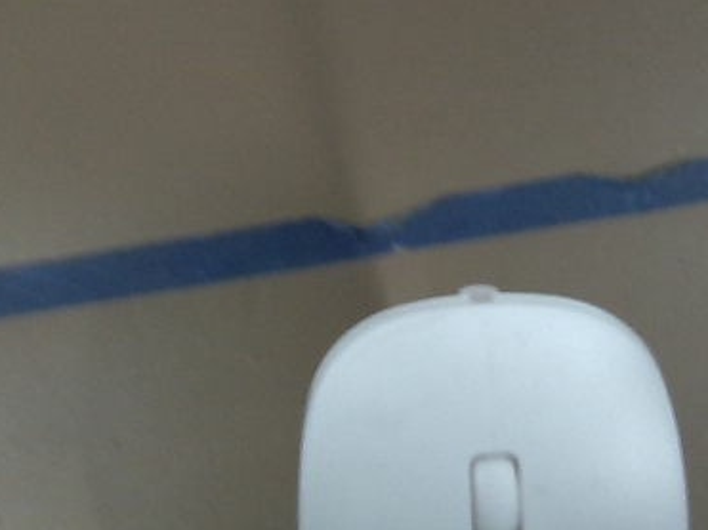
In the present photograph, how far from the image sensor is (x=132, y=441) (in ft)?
0.618

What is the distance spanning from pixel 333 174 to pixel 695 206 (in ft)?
0.246

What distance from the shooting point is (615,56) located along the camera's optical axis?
0.561 feet

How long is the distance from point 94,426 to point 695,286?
129 millimetres

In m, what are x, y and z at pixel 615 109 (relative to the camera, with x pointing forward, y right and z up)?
(0.173, 0.052, 0.031)

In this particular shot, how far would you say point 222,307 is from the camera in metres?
0.182

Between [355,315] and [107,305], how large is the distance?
5.0 centimetres

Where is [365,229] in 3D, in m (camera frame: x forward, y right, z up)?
(0.179, 0.002, 0.007)

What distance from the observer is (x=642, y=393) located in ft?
0.428

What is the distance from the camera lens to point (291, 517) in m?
0.192

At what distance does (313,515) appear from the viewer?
0.130 metres

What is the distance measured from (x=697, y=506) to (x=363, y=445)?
4.07 inches

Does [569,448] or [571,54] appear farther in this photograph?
[571,54]

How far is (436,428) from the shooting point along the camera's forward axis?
12.7 cm

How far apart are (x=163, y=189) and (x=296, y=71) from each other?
0.035 meters

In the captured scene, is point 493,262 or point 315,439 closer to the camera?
point 315,439

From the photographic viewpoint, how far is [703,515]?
0.193 metres

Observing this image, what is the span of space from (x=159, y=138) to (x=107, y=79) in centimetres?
1.4

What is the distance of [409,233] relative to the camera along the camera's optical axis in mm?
179

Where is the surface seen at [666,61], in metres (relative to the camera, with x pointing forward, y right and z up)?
(0.171, 0.062, 0.040)

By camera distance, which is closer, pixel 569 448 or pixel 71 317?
pixel 569 448
